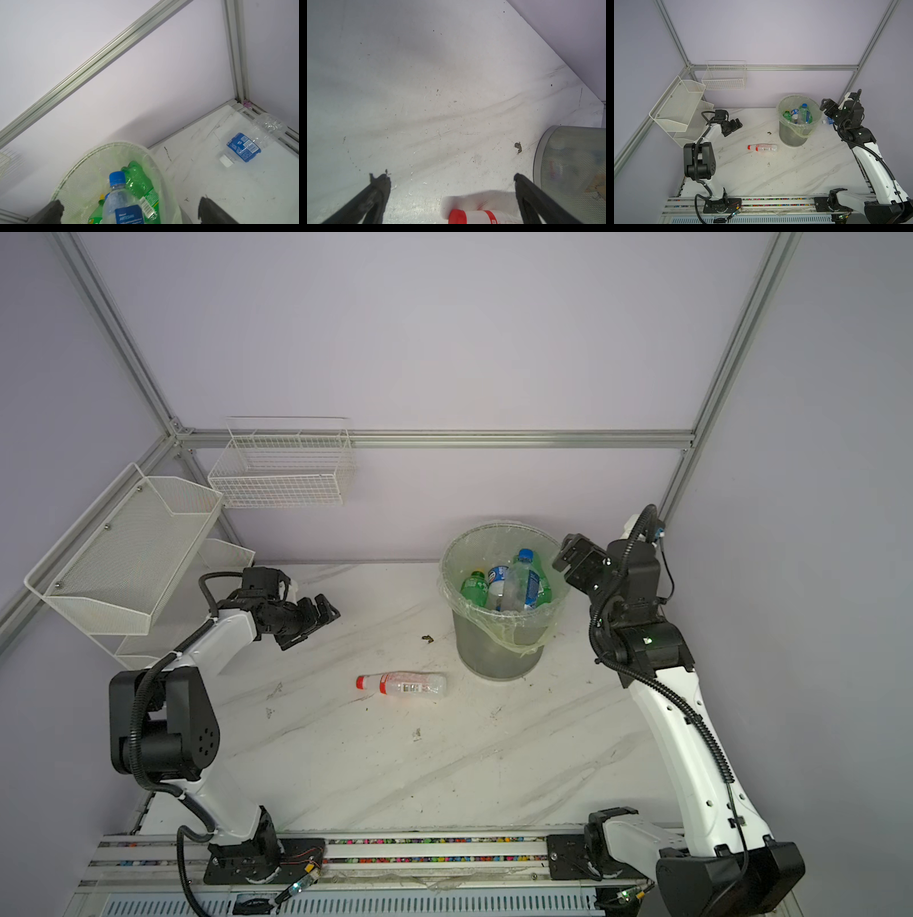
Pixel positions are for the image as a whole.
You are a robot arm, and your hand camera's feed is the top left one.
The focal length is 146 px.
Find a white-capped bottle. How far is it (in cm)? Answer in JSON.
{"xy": [243, 147], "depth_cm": 39.7}
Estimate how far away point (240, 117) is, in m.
0.488
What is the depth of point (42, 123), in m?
0.497
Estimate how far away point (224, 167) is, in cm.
42.8
